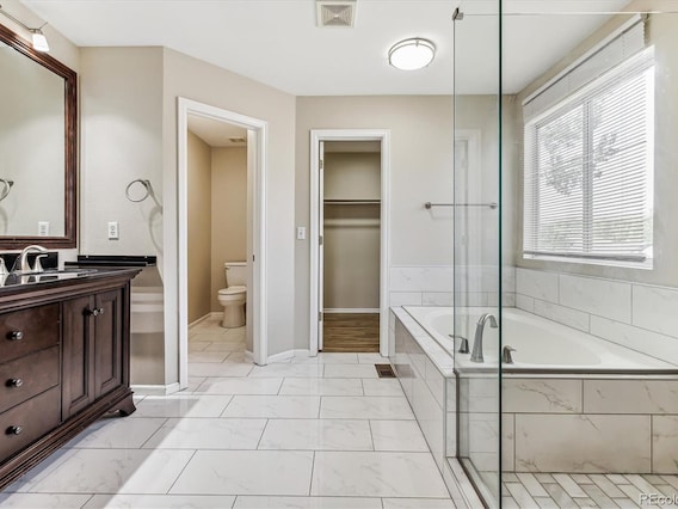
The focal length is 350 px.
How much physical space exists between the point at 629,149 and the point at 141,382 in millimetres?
3238

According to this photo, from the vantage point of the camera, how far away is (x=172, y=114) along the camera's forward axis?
8.03ft

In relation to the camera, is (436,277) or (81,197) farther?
(436,277)

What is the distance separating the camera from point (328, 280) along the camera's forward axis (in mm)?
5334

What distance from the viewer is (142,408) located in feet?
7.30

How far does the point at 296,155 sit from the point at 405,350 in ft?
6.38

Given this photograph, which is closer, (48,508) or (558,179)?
(48,508)

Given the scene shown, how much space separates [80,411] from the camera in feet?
5.71

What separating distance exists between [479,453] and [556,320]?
1249 mm

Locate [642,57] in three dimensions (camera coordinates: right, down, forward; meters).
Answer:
(1.49, -0.96, 1.74)

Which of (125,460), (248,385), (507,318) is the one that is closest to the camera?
(125,460)

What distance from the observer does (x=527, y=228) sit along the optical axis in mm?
2230

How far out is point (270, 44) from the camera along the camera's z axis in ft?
7.89

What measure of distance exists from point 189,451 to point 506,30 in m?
2.59

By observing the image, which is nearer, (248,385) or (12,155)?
(12,155)

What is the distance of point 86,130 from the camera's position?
240 cm

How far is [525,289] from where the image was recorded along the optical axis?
2342 millimetres

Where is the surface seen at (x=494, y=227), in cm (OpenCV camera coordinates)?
(54, -9, 123)

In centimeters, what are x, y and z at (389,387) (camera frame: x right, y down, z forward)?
(37, 98, 259)

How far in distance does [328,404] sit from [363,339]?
1588 millimetres

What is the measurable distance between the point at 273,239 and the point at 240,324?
1.69m

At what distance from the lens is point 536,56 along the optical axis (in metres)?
2.10

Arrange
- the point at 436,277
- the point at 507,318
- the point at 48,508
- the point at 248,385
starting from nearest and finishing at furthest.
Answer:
the point at 48,508 → the point at 507,318 → the point at 248,385 → the point at 436,277
